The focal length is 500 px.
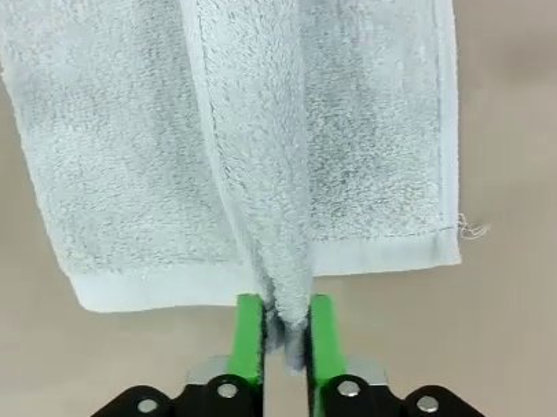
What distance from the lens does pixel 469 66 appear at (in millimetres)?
167

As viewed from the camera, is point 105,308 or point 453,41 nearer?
point 453,41

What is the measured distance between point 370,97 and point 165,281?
0.397 ft

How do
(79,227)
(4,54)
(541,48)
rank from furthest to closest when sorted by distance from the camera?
(79,227)
(4,54)
(541,48)

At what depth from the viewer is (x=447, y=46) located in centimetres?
16.5

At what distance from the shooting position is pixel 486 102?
0.172m

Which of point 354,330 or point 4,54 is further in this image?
point 354,330

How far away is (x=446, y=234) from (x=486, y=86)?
0.063 meters

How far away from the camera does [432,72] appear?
17.0 cm

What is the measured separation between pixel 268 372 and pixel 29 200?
0.143m

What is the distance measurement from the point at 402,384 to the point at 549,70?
162mm

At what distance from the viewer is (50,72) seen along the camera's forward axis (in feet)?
0.610

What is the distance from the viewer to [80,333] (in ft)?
0.805

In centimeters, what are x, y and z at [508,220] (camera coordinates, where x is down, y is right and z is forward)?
(0.6, 9.5, 19.1)

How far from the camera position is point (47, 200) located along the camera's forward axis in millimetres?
212

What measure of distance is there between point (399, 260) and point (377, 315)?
3.0 centimetres

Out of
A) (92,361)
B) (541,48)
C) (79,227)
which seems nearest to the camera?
(541,48)

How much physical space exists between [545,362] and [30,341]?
0.918 feet

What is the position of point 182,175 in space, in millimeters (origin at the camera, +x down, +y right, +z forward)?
(-13, -39, 199)

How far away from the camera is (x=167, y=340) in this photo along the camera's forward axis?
0.782ft

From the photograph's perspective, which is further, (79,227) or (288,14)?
(79,227)

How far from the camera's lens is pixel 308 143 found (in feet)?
0.615

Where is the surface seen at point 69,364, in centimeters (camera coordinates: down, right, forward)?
(8.9, -11.9, 25.7)
